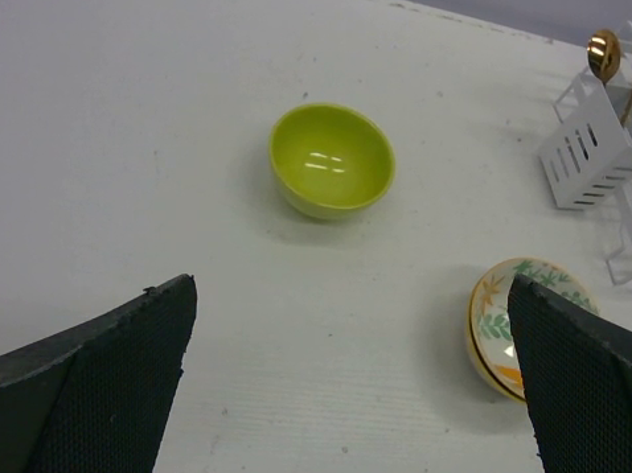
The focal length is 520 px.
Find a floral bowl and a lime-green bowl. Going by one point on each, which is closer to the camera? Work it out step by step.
Floral bowl: pixel (493, 373), depth ~ 38.4 cm
Lime-green bowl: pixel (332, 161), depth ~ 48.1 cm
Compare the depths: 38.4 < 48.1
Closer: floral bowl
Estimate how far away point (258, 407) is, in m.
0.379
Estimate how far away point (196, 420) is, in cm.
36.2
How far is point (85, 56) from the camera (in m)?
0.486
